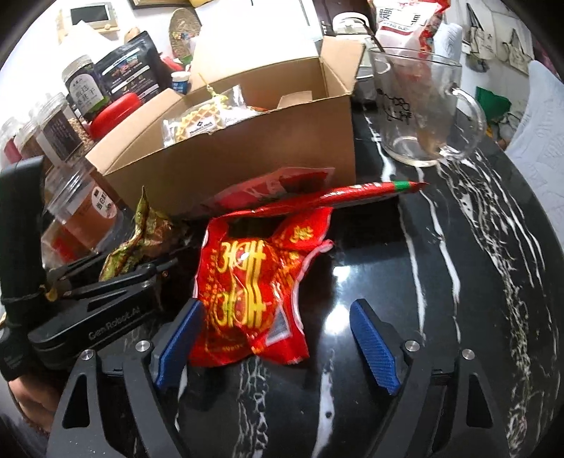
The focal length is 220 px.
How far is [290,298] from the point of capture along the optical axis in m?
0.08

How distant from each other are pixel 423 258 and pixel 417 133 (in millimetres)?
108

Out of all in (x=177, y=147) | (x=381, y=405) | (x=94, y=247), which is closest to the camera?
(x=381, y=405)

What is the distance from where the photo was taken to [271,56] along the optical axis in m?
0.25

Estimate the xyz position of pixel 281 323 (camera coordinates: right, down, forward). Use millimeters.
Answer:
(1, 33, 83)

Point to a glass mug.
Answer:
(419, 109)

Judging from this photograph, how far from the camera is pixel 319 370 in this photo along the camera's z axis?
104mm

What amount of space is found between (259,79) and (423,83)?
26.2 centimetres

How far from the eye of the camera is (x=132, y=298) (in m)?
0.09

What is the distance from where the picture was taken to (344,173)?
0.15 m

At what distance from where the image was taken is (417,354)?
0.06 metres

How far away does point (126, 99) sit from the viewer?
221 mm

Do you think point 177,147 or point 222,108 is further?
point 222,108

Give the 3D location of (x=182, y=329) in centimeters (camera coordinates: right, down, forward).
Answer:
(-4.2, 4.0, 8.5)

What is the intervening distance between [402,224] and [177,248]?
0.565 ft

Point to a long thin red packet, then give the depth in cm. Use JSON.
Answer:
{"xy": [335, 197], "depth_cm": 12.0}

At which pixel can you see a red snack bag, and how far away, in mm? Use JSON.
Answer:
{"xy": [250, 292], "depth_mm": 111}

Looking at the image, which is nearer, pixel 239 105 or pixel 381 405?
pixel 381 405

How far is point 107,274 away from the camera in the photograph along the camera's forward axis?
120mm

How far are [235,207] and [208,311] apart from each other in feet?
0.23
